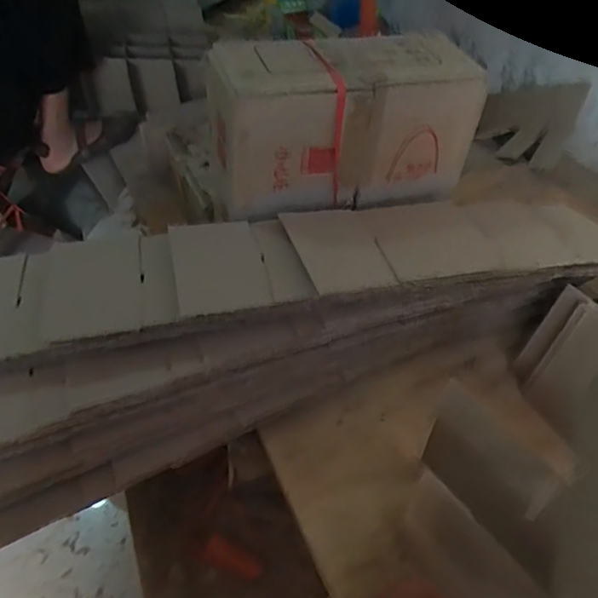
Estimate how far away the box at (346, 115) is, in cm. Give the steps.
Opposite edges: (208, 120), (483, 109)
Actual span ≈ 30.3 cm
Span in pixels = √((483 - 208)² + (120 - 109)²) = 275 px
Focal length ≈ 520 px
Depth = focal length · actual span / span in pixels = 520 · 30.3 / 275 = 57.3 cm
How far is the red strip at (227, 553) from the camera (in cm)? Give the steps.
Opposite edges: (205, 543), (259, 576)
Actual span ≈ 6.7 cm
Span in pixels = √((259 - 205)² + (576 - 543)²) = 63 px
Depth = focal length · actual span / span in pixels = 520 · 6.7 / 63 = 55.3 cm
